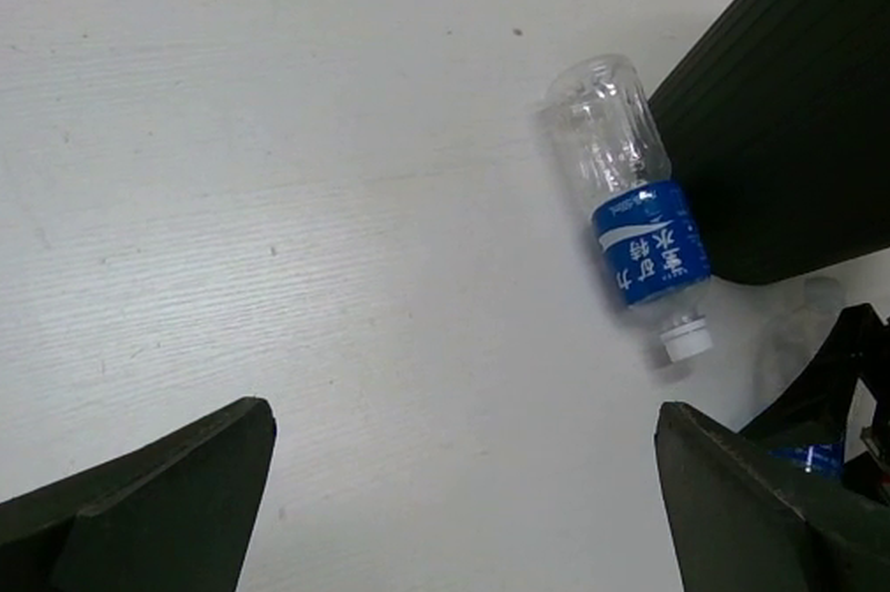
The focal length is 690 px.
To be in line with the white cap @ (688, 339), the fingertips should slide one hundred thirty-six millimetres to the right.
The blue-labelled bottle @ (601, 127) lies roughly three hundred sixty-four millimetres from the fingertips.
The blue label @ (645, 226) is positioned to the gripper's right.
The white cap @ (688, 339) sits four hundred fifty millimetres from the camera.
